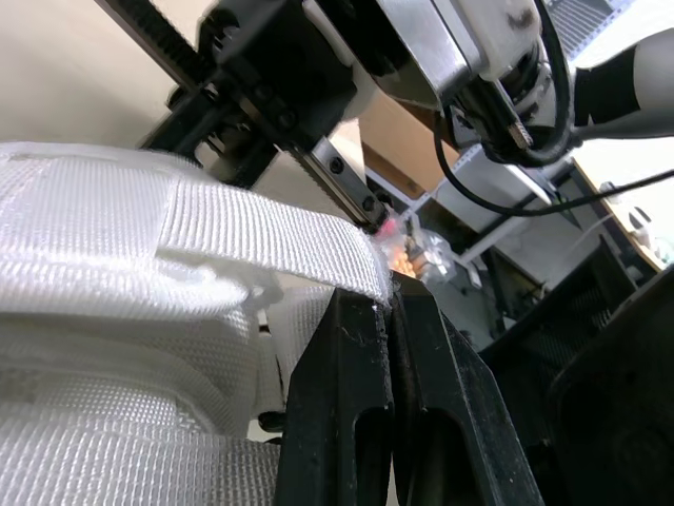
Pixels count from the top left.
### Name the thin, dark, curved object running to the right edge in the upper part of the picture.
A black cable

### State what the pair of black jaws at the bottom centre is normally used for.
Gripping and holding objects

### Distance from the point at (16, 247) to the point at (202, 440) (centimeters)? Round it. Answer in JSON.
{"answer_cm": 4}

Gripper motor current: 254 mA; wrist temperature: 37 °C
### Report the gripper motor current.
254 mA

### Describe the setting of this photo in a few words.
A cluttered indoor workspace or lab

### Less than 5.5 centimetres from the camera: is that where the point at (286, 303) is? Answer in JSON.
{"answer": false}

### From where this photo was taken, how far away is the white woven strap @ (210, 241) (centimeters)? Round it. Answer in JSON.
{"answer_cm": 7}

### Which is the more distant of the point at (445, 41) and the point at (16, 247)? Answer in JSON.
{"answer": "point at (445, 41)"}

